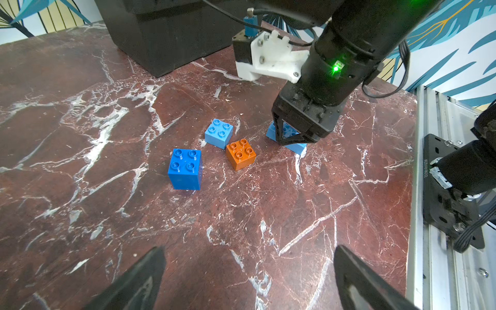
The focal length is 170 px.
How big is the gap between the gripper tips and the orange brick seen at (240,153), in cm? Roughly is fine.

15 centimetres

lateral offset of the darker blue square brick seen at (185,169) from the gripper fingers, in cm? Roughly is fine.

left by 7 centimetres

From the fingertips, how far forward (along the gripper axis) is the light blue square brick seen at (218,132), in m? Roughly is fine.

0.17 metres

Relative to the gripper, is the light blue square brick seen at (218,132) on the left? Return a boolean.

true

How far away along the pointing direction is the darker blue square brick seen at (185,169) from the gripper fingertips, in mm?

103 millimetres

